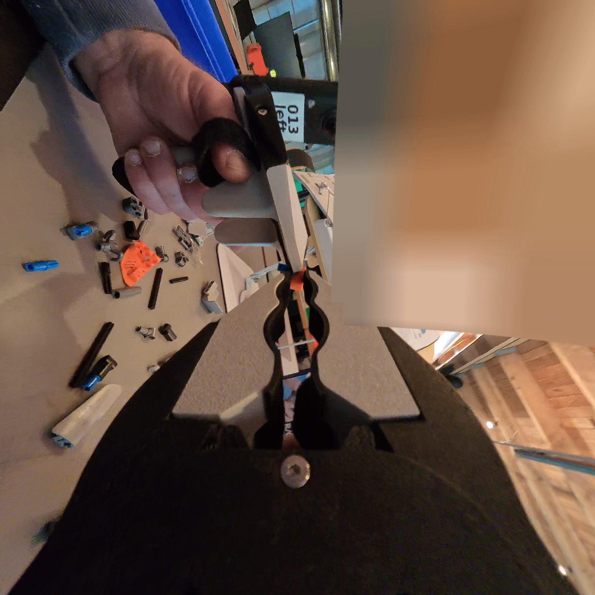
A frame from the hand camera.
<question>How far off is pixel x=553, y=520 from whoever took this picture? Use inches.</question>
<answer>155.1 inches from the camera.</answer>
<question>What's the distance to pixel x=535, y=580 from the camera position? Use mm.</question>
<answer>Close to 39 millimeters.</answer>
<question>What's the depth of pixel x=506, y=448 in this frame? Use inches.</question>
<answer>191.4 inches from the camera.</answer>
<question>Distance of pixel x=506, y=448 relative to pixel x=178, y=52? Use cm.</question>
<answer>It comes to 698.5 centimeters.</answer>
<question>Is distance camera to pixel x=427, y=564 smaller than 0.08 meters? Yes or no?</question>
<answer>Yes</answer>
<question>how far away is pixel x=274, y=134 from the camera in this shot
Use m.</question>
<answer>I'd estimate 0.152 meters.</answer>
